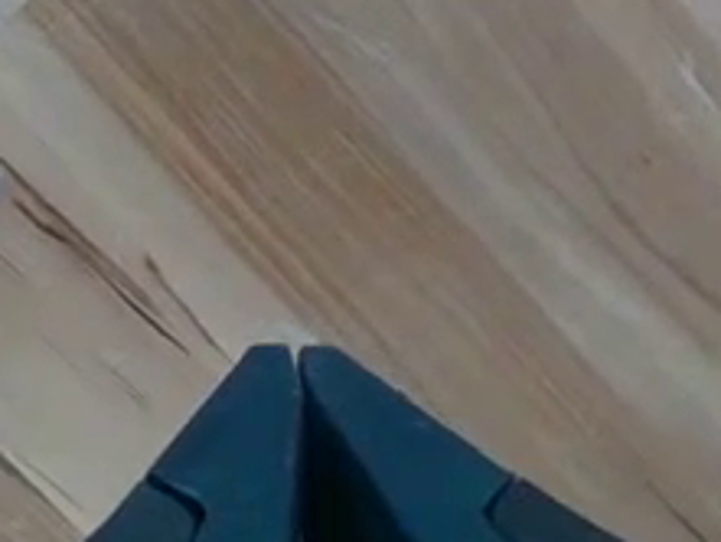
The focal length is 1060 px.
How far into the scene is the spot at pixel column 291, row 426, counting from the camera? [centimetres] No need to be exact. 9
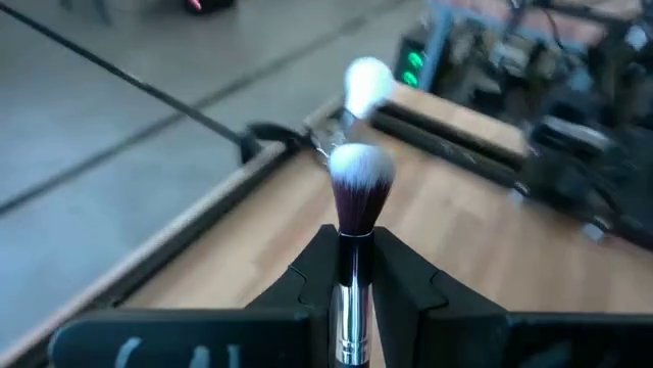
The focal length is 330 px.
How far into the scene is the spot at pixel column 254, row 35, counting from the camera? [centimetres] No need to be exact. 284
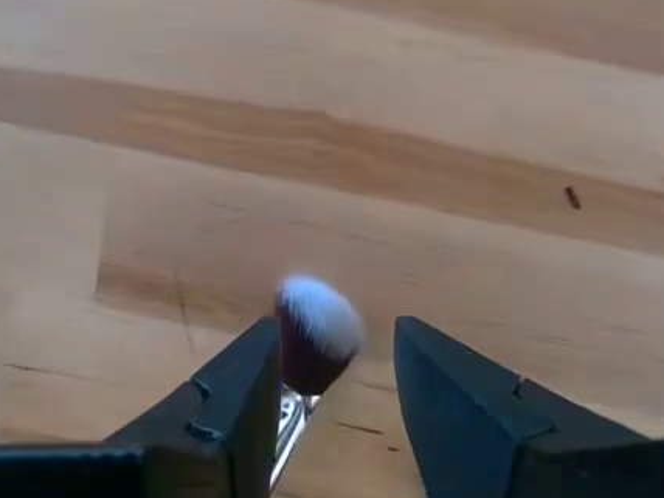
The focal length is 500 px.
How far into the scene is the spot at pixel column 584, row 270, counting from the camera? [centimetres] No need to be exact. 13
